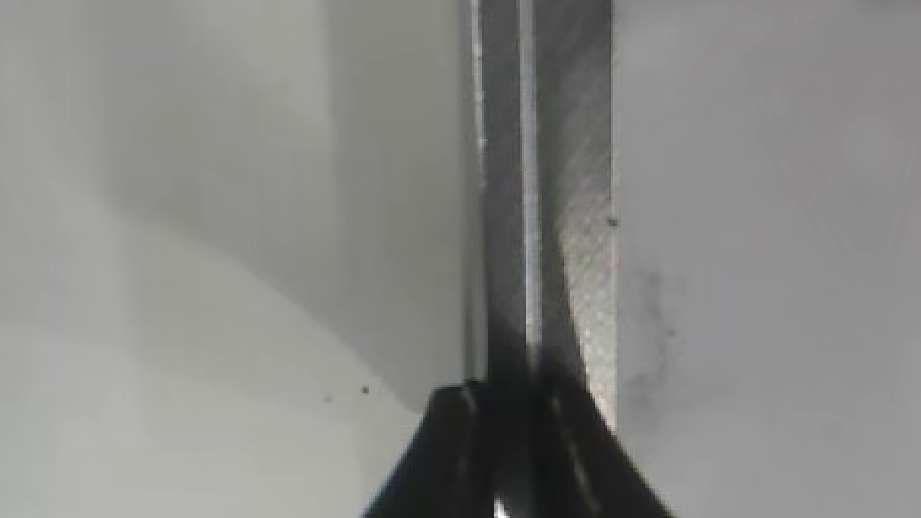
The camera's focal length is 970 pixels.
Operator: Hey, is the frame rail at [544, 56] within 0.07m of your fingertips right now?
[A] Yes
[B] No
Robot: A
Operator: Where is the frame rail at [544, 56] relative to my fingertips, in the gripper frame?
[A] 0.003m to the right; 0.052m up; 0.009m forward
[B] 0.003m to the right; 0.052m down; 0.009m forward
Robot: A
